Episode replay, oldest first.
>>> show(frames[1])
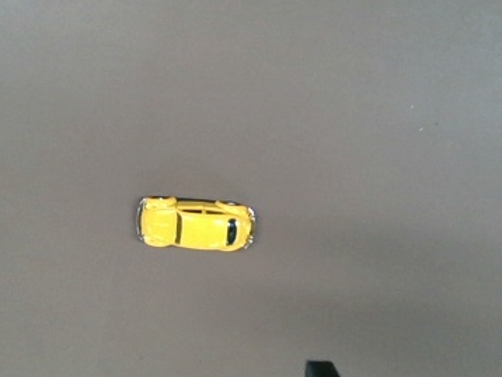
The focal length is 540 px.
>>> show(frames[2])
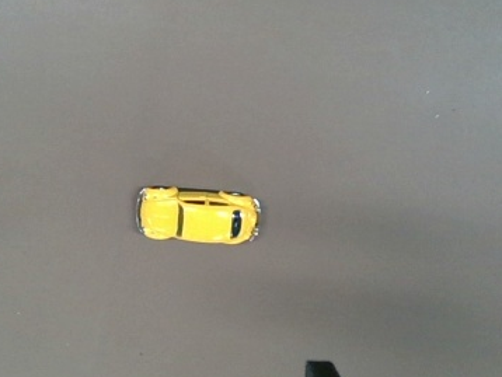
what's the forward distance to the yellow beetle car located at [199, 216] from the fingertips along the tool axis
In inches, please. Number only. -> 12.2
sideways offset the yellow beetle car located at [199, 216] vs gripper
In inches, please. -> 1.0 right
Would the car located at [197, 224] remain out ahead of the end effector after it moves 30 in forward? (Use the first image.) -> no
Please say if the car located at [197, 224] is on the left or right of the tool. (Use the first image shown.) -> right
